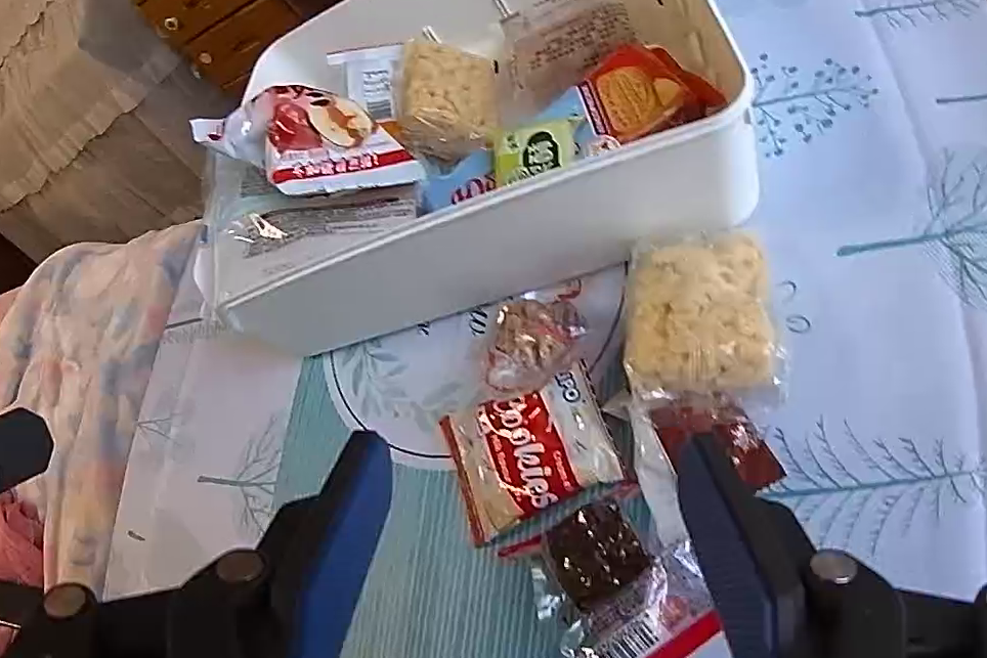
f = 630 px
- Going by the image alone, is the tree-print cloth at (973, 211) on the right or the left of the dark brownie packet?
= right
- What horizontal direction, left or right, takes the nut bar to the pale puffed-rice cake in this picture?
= right
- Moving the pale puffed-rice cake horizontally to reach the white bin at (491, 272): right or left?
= left
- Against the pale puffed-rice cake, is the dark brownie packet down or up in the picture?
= down
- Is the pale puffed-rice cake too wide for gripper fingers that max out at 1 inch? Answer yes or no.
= Yes.
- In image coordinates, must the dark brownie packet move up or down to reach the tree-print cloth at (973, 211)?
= up
